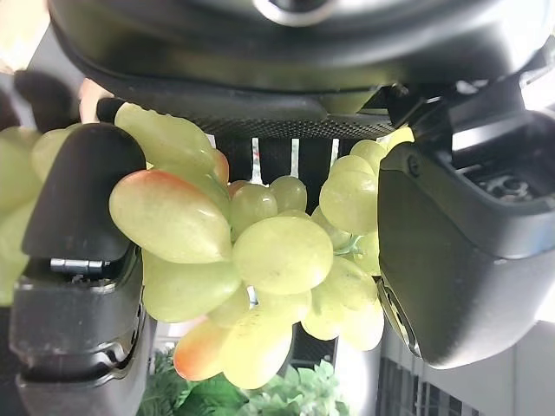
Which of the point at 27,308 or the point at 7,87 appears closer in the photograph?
the point at 27,308

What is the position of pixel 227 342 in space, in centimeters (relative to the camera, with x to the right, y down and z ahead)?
(-2.4, 4.7, 10.0)

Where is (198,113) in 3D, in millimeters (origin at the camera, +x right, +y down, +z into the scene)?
(-23, -25, 64)

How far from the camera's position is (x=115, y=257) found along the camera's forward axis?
6.6cm

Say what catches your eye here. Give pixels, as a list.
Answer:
- grapes (260,260)

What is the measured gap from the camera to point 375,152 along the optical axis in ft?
0.333

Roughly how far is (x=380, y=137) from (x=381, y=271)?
0.046 meters

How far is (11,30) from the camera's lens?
0.097 m

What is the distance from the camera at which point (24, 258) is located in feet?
0.234

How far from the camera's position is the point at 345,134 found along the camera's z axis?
0.298 ft

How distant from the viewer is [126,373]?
0.230 feet

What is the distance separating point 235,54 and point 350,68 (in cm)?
2.3

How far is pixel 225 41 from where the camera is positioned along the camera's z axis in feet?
0.166

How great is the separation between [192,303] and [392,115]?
76 mm

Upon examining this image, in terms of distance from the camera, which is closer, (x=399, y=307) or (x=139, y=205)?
(x=139, y=205)

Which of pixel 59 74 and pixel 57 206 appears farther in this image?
pixel 59 74

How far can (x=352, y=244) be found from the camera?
0.339 ft

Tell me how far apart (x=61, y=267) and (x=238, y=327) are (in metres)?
0.054
